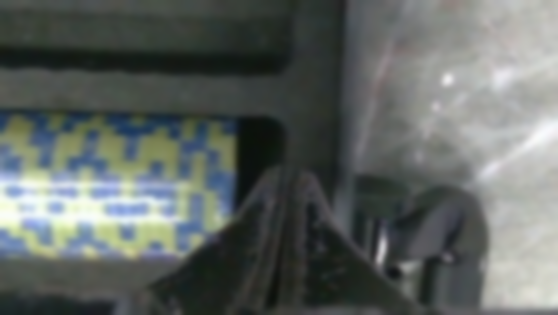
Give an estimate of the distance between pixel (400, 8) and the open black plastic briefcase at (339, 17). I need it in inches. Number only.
2.3
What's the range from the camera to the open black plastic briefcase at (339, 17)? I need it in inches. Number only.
6.2
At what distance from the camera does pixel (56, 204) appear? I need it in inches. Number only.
6.1
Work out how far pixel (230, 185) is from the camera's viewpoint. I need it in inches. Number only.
6.2
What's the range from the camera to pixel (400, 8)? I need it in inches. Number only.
8.2
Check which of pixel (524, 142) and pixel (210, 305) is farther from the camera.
pixel (524, 142)
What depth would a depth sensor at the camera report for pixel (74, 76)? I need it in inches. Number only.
6.4
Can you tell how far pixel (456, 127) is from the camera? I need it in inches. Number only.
8.8
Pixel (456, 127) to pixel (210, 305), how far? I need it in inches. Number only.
6.5
